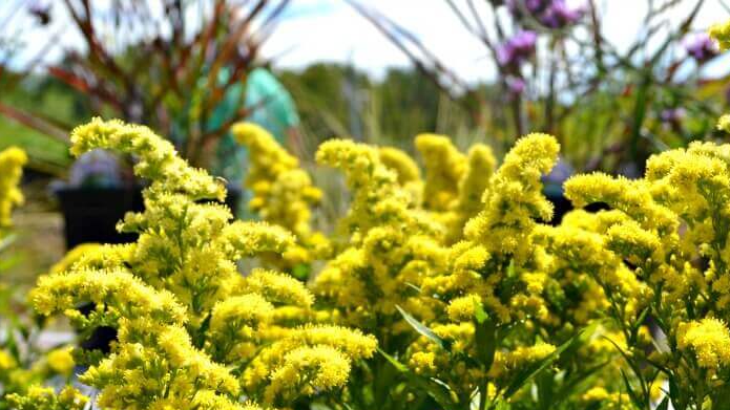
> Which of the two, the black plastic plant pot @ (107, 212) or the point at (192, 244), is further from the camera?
black plastic plant pot @ (107, 212)
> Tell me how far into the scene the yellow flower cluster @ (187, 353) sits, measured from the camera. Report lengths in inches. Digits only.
32.6
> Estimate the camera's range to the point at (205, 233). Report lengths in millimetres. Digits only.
931
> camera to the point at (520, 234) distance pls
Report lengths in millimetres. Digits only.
916
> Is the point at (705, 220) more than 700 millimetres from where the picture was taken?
yes
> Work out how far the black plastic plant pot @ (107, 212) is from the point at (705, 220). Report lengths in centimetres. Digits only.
107.4
